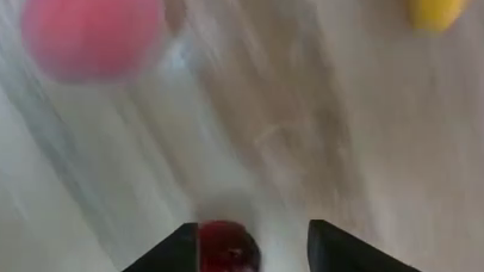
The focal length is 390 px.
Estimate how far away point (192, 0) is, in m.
0.10
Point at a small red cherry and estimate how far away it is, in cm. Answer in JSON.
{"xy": [229, 251], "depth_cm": 11.7}
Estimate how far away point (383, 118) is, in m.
0.11
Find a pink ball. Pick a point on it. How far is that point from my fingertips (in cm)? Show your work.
Where the fingertips would meet: pixel (252, 238), depth: about 11.0 cm
Pink ball: pixel (94, 10), depth: about 9.9 cm
Ahead = object depth - fingertip depth = 9.9 - 11.0 = -1.1 cm
Right of the fingertips: about -4.1 cm
Down from the fingertips: about -6.0 cm
Straight-line distance = sqrt(ahead^2 + right^2 + down^2) = sqrt((-1.1)^2 + (-4.1)^2 + (-6.0)^2) = 7.3 cm
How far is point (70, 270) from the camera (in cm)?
13.6
